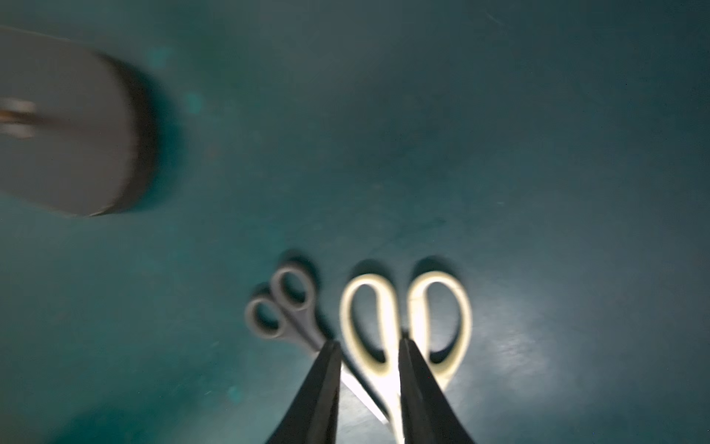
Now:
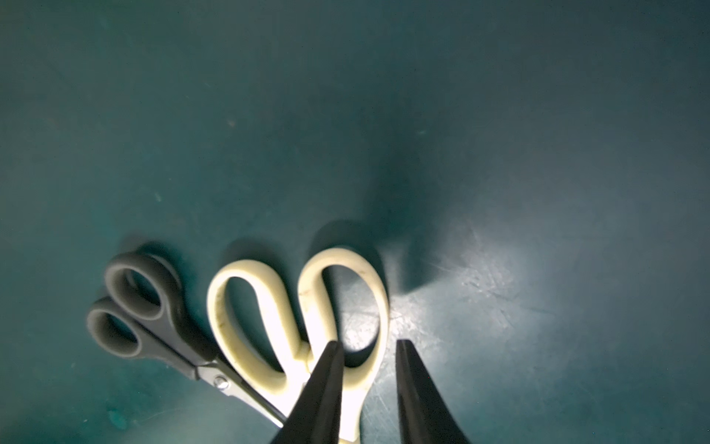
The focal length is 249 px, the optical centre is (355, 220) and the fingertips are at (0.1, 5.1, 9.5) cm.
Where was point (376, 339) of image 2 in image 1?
[455, 341]
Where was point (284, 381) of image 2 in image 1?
[387, 367]
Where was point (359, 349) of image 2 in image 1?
[442, 349]
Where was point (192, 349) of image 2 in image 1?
[320, 335]
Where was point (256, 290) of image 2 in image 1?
[381, 294]
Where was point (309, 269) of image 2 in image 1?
[421, 283]
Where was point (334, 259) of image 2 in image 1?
[438, 278]
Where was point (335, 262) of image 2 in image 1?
[439, 280]
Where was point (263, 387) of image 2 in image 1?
[371, 371]
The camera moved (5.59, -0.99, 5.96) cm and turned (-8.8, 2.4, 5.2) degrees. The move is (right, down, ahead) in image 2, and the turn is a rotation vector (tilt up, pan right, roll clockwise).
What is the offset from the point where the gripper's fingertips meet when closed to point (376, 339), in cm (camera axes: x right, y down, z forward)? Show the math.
Match in image 1: (455, 341)
Lens distortion: small
With the camera's turn undone = (455, 341) rotated by (8.8, -2.4, -5.2) degrees = (446, 287)
Disparity in x = 446 − 376 = 70 px
Pixels from centre = 446 − 355 = 91 px
Depth = (focal length × move right − pixels from centre × move ahead) ÷ disparity = (249 × 5.59 − 91 × 5.96) ÷ 70 = (1391.91 − 542.36) ÷ 70 = 849.55 ÷ 70 = 12.1 cm
Right of the camera ≈ 1.0 cm
Down from the camera ≈ 5.4 cm
Offset = (right, down, depth) − fingertips = (1.0, 5.4, 12.1) − (0.1, 5.1, 9.5) = (0.9, 0.3, 2.6) cm
Between the fingers? no
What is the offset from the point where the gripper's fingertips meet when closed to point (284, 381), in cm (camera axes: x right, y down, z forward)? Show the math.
Match in image 1: (387, 367)
Lens distortion: small
With the camera's turn undone = (387, 367) rotated by (8.8, -2.4, -5.2) degrees = (385, 316)
Disparity in x = 385 − 284 = 101 px
Pixels from centre = 385 − 355 = 30 px
Depth = (focal length × move right − pixels from centre × move ahead) ÷ disparity = (249 × 5.59 − 30 × 5.96) ÷ 101 = (1391.91 − 178.8) ÷ 101 = 1213.11 ÷ 101 = 12.0 cm
Right of the camera ≈ -3.5 cm
Down from the camera ≈ 7.3 cm
Offset = (right, down, depth) − fingertips = (-3.5, 7.3, 12.0) − (0.1, 5.1, 9.5) = (-3.6, 2.2, 2.5) cm
Between the fingers? no
